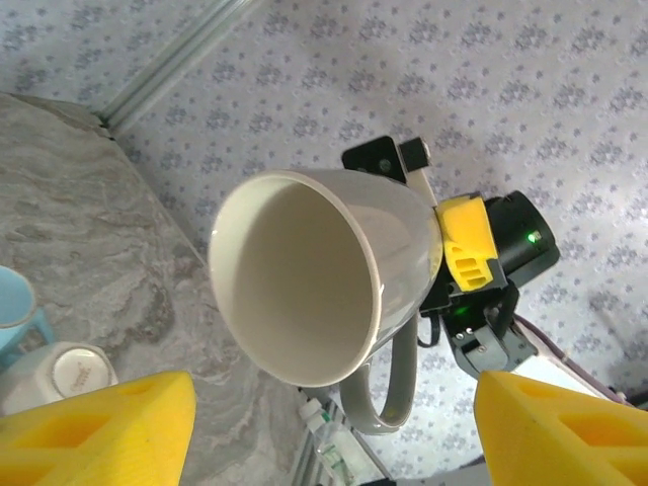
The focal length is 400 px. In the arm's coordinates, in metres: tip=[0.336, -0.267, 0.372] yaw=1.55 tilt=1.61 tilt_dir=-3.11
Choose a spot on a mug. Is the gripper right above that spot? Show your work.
Mug: pixel (324, 273)
Going straight down, the gripper lands: below the picture
Gap right in the picture ≈ 0.010 m
Gap up in the picture ≈ 0.097 m
Picture right, in the arm's axes = (cos(yaw), sin(yaw)) = (cos(1.55), sin(1.55)) = (0.021, 1.000)
Picture up, in the arm's axes = (-sin(yaw), cos(yaw)) = (-1.000, 0.021)
Move = gap right * picture right + gap up * picture up = 0.010 * (0.021, 1.000) + 0.097 * (-1.000, 0.021) = (-0.097, 0.012) m
Goal = tip + move = (0.336, -0.267) + (-0.097, 0.012) = (0.239, -0.255) m
Length of the move = sqrt((-0.097)^2 + 0.012^2) = 0.098 m
Lined up (within 0.02 m)? 0.098 >= 0.02, so no
